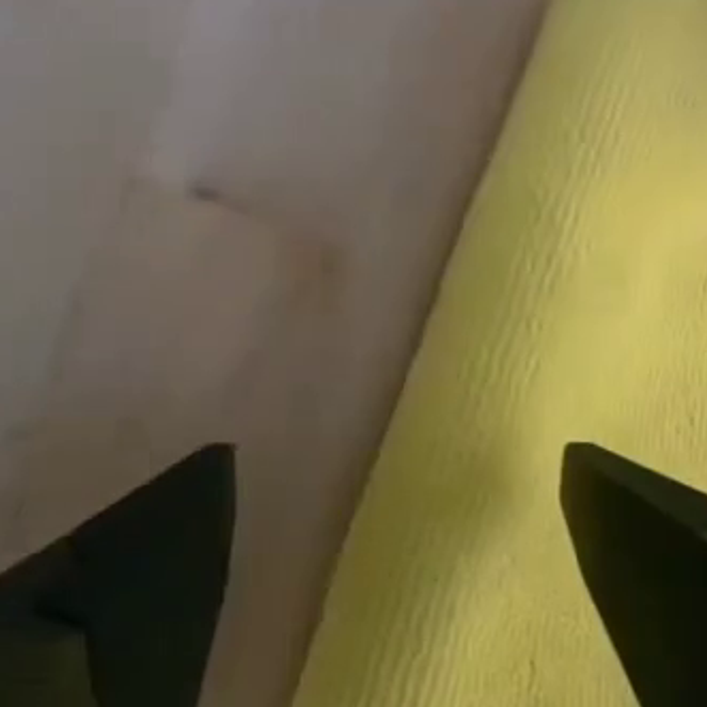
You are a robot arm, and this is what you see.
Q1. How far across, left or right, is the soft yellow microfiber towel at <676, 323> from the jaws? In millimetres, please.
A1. right: 63 millimetres

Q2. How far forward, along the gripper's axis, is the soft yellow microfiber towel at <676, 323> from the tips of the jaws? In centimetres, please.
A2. 5.4 centimetres

